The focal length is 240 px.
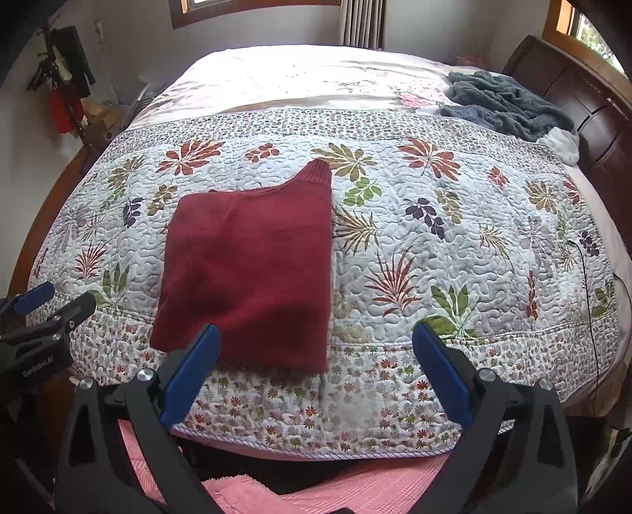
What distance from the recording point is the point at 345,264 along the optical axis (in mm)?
334

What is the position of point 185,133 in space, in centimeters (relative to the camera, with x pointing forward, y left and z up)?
(53.5, 36.5, 35.1)

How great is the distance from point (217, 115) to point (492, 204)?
2.409 ft

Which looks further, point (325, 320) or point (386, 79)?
point (386, 79)

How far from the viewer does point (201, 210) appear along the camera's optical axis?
313 mm

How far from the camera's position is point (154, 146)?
50.3 centimetres

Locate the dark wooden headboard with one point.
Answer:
[593, 107]

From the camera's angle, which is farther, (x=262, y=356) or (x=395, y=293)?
(x=395, y=293)

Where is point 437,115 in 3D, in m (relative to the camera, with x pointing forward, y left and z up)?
(0.559, -0.351, 0.425)

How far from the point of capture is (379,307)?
12.00 inches

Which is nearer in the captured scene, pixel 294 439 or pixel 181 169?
pixel 294 439

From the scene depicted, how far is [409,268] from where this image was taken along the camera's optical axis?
1.051 ft

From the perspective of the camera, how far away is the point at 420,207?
36.9 centimetres

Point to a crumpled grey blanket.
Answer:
(502,103)

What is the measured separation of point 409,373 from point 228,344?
21.4 centimetres

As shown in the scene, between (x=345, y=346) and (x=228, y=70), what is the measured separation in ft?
3.869

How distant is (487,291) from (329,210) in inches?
10.41

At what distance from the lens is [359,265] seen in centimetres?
32.9

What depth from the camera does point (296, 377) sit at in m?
0.260
